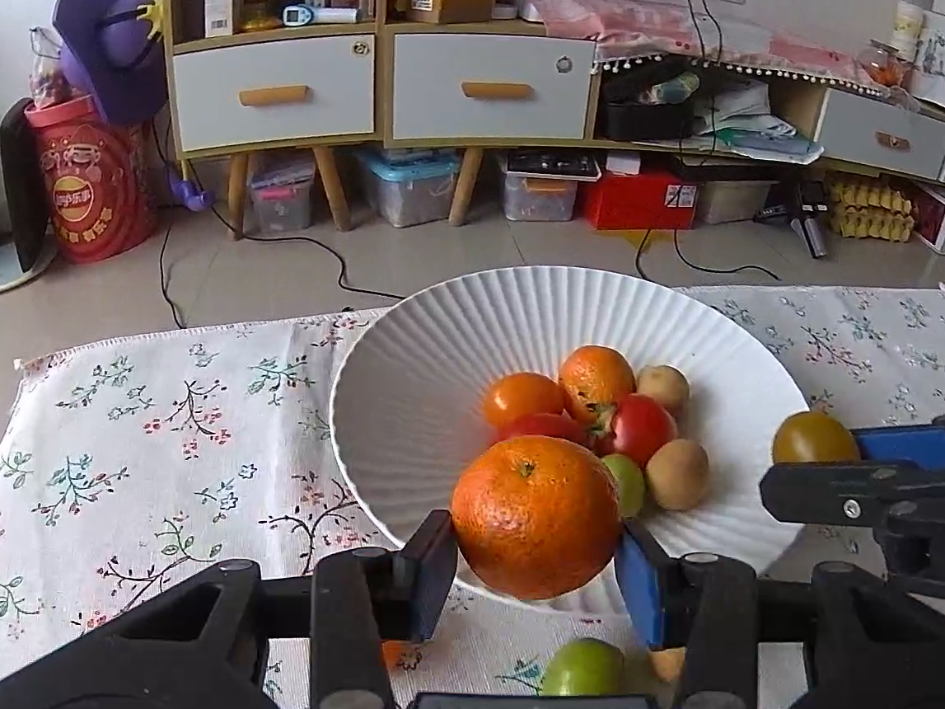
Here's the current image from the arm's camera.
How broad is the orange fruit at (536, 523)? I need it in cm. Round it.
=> About 4 cm.
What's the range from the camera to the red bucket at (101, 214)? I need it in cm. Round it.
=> Close to 93 cm.
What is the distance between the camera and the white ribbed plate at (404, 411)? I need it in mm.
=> Estimated at 256 mm.
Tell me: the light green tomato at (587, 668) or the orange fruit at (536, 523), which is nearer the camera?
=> The orange fruit is nearer the lens.
